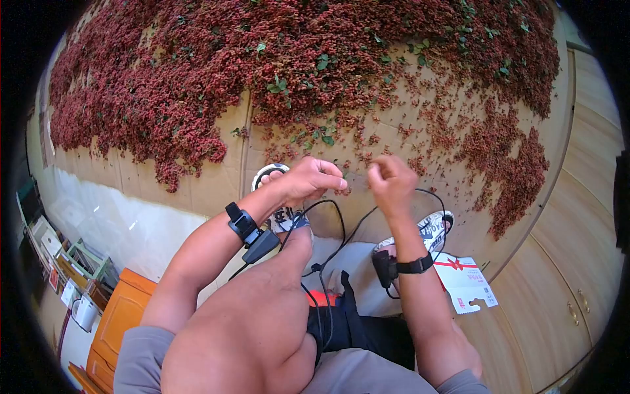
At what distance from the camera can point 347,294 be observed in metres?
0.475

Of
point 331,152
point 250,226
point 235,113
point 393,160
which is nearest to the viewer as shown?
point 250,226

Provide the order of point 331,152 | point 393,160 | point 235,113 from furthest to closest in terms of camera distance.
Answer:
point 331,152 → point 235,113 → point 393,160

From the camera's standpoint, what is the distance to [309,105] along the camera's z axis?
0.379 meters

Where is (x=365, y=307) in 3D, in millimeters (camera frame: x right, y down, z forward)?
(192, 462, 796)

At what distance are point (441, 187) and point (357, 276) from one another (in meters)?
0.420

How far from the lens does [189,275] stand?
23.2 centimetres

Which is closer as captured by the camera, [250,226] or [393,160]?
[250,226]

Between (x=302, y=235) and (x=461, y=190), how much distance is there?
0.495m

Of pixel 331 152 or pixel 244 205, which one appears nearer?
pixel 244 205

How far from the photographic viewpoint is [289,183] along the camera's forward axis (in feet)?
1.096

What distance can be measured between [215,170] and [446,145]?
58.3 cm

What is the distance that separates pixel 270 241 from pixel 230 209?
8.5cm

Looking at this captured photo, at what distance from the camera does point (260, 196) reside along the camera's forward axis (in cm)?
32.4

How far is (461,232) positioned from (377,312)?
21.16 inches

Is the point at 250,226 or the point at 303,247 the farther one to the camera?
the point at 303,247

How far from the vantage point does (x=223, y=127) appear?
393mm

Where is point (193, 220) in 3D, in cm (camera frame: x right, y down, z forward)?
(-39.5, 5.3, 53.1)

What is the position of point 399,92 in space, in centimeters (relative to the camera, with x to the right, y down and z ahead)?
(17.1, -24.3, 37.3)

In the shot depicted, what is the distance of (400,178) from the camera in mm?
324

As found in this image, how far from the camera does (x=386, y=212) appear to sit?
34.5 cm

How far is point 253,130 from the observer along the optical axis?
40.0cm

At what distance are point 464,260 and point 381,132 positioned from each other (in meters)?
0.664
